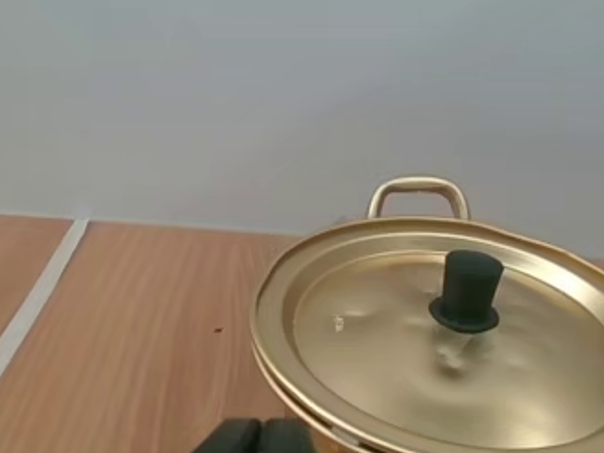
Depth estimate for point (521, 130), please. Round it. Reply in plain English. 45 centimeters or so.
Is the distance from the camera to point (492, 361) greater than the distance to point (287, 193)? Nope
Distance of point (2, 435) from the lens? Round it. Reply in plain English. 31 centimeters, roughly.
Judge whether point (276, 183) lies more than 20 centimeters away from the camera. Yep
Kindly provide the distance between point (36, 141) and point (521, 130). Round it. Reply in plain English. Approximately 31 centimeters.
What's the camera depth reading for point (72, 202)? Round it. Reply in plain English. About 49 centimeters from the camera.
